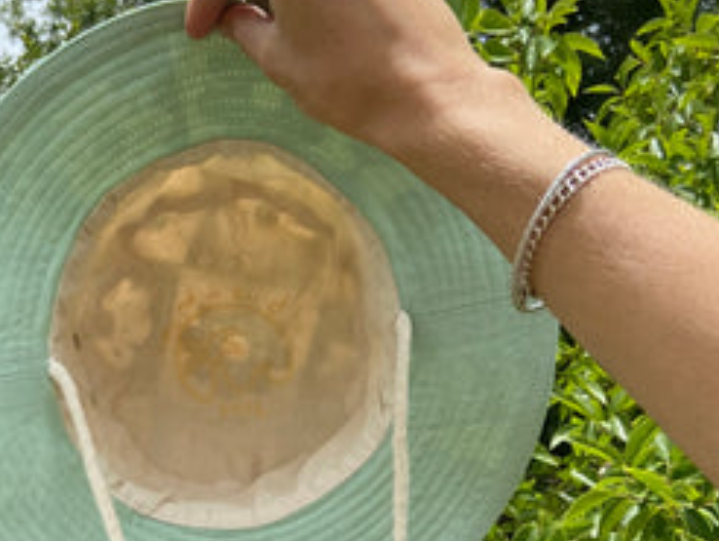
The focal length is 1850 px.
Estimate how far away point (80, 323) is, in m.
0.972
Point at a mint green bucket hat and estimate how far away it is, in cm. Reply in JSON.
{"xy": [208, 352], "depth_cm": 98.6}
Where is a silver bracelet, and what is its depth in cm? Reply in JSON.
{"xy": [548, 217], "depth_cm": 70.0}
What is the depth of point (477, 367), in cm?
95.3
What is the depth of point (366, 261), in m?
0.962
